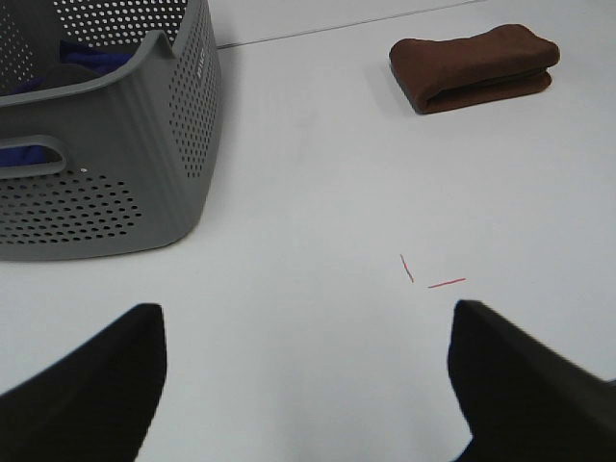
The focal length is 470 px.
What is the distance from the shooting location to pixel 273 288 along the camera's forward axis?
0.423m

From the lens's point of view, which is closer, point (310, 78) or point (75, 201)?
point (75, 201)

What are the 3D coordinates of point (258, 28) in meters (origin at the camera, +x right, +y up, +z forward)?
(-0.073, 0.278, 0.730)

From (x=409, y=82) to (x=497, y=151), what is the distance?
0.445ft

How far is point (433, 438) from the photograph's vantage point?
33.5 centimetres

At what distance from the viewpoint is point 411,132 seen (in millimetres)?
548

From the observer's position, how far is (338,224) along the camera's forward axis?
0.466 meters

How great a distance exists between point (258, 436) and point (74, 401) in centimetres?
29.8

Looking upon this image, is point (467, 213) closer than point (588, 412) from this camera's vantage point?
No

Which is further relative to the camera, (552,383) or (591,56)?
(591,56)

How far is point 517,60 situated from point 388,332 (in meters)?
0.354

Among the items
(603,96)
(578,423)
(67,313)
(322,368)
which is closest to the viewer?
(578,423)

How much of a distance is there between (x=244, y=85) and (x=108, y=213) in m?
0.297

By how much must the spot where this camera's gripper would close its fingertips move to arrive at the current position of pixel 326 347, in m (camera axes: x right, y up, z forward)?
(0.017, -0.079, 0.263)

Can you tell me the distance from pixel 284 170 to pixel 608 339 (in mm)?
332

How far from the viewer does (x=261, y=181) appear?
514 millimetres

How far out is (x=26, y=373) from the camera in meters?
0.387

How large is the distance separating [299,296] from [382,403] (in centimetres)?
11.1

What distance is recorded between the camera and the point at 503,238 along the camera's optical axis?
442 mm

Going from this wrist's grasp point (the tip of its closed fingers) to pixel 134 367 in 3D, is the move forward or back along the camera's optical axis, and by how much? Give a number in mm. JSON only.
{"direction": "back", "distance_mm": 21}

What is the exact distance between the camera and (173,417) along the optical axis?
1.169ft

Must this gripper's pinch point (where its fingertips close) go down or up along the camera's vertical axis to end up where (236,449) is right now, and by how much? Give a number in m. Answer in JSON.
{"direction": "down", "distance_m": 0.137}

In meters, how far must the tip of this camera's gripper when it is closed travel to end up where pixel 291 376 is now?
0.267

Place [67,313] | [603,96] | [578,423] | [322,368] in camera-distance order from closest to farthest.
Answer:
[578,423]
[322,368]
[67,313]
[603,96]

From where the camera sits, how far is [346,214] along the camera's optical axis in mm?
475

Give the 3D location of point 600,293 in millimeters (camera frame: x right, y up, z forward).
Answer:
(245, -69, 400)

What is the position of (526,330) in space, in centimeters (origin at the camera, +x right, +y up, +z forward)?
(17.6, -9.6, 38.3)
